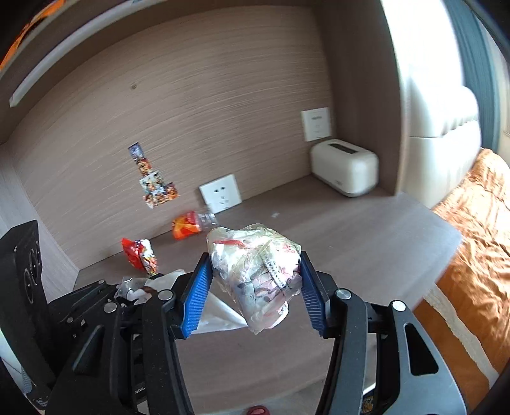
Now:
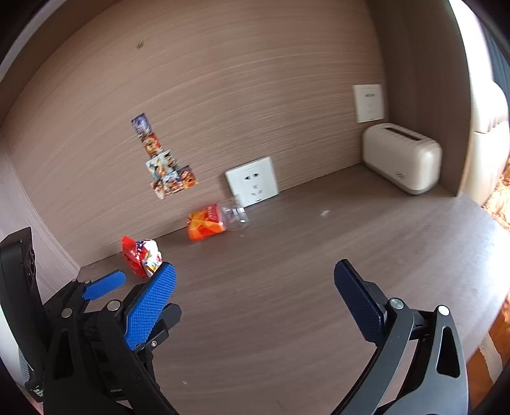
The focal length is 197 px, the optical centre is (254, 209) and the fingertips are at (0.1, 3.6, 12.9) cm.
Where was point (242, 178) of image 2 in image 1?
[212, 191]
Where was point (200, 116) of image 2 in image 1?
[180, 145]
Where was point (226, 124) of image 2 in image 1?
[199, 150]
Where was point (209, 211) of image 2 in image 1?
[188, 217]
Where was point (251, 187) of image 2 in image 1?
[219, 198]
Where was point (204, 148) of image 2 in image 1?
[183, 169]
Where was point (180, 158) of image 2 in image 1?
[165, 177]
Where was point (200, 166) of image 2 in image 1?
[180, 182]
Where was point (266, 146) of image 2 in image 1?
[230, 166]
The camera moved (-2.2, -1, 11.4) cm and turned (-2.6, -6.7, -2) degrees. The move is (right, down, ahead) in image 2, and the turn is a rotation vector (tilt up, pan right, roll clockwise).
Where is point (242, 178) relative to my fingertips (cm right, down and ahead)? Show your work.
Same point in image 1: (212, 191)
Lens distortion: small
Without the rotation = (212, 191) rotated by (2.6, 6.7, 2) degrees = (236, 181)
Shift in x = 236 - 242 = -6 px, too small to triangulate
Depth: about 36.0 cm
Right of the camera = (x - centre x) * depth / focal length = (242 - 254) * 36.0 / 197 = -2.2 cm
Down from the camera = (y - centre y) * depth / focal length = (178 - 209) * 36.0 / 197 = -5.7 cm
Offset = (right, down, depth) - fingertips = (-2.2, -5.7, 36.0) - (0.1, 3.6, 12.9) = (-2.3, -9.3, 23.1) cm
Would the fingertips close on that exact spot? no
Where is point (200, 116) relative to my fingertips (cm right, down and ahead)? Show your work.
Same point in image 1: (180, 145)
Lens distortion: too large to triangulate
Depth: about 29.0 cm
Right of the camera: about -9.0 cm
Down from the camera: about -15.3 cm
Offset = (right, down, depth) - fingertips = (-9.0, -15.3, 29.0) - (0.1, 3.6, 12.9) = (-9.1, -18.9, 16.1) cm
Would the fingertips close on that exact spot? no
